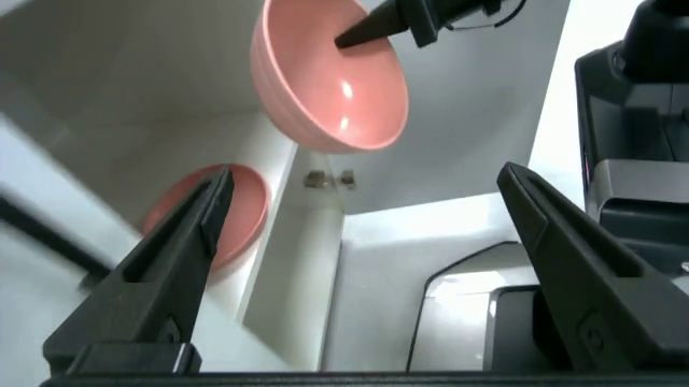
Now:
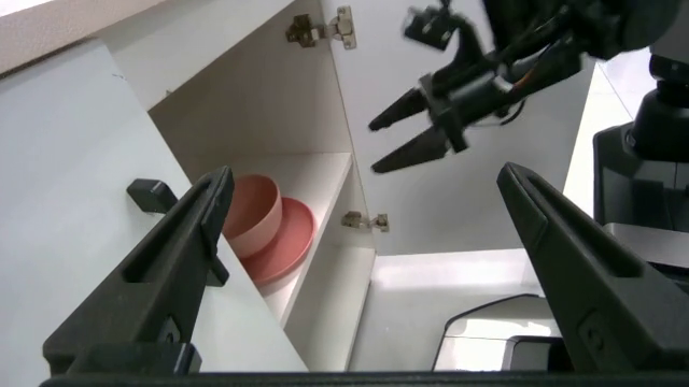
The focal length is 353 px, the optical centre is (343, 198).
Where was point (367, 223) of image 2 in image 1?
[332, 181]
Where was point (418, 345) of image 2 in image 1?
[398, 304]
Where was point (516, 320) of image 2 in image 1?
[498, 270]
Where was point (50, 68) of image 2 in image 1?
out of view
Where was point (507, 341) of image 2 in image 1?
[490, 294]
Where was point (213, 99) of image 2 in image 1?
[130, 52]
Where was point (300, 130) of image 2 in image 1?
[242, 82]
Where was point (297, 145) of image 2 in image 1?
[242, 101]
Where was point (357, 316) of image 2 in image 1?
[331, 282]
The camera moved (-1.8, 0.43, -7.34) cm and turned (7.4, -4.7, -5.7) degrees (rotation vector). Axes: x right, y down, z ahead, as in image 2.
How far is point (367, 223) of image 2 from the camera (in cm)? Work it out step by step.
Same point in image 1: (332, 181)
Lens distortion: small
Without the rotation = (332, 181) rotated by (-7.4, 4.7, 5.7) degrees = (360, 227)
Disparity in x = 360 - 367 = -7 px, too small to triangulate
Depth ≈ 79.5 cm
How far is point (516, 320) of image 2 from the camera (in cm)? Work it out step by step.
Same point in image 1: (498, 270)
Lens distortion: small
Without the rotation = (498, 270) rotated by (-7.4, 4.7, 5.7) degrees = (530, 341)
Disparity in y = 341 - 320 = 21 px
Pixels from centre = 341 - 198 = 143 px
Depth = (focal length × move down - pixels from centre × move ahead) / disparity = (353 × 0.43 - 143 × (-7.34)) / 21 = (151.79 - (-1049.62)) / 21 = 1201.41 / 21 = 57.2 cm
